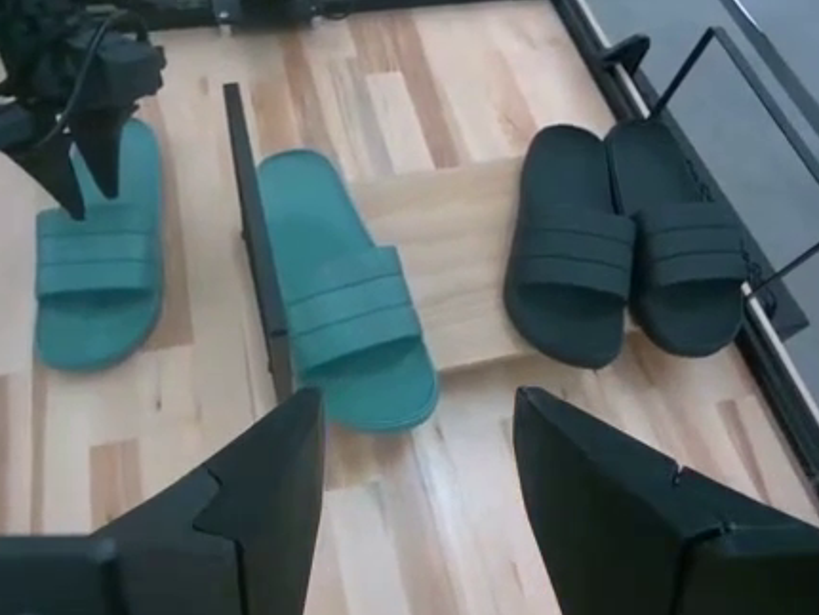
> need width of the black slide at pixel (574, 240)
approximately 3.7 in
> For this image, determine the depth of the black slide at pixel (574, 240).
approximately 19.6 in
